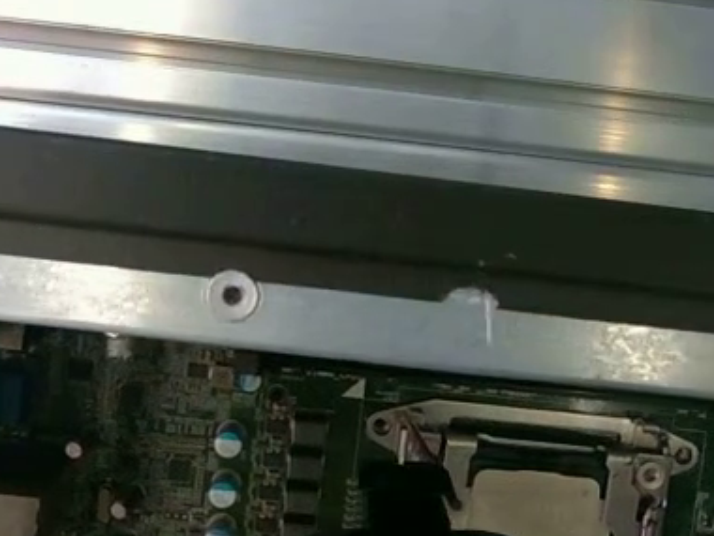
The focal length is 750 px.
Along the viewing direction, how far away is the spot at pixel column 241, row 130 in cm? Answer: 24.3 cm
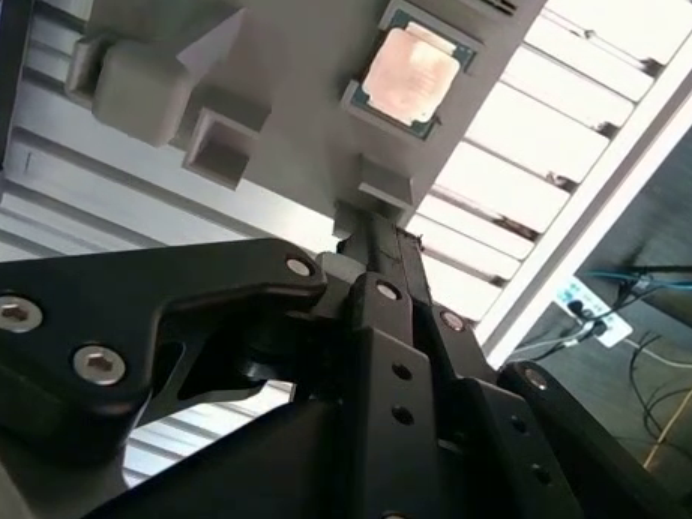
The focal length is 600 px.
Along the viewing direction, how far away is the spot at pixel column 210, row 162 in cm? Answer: 33.6 cm
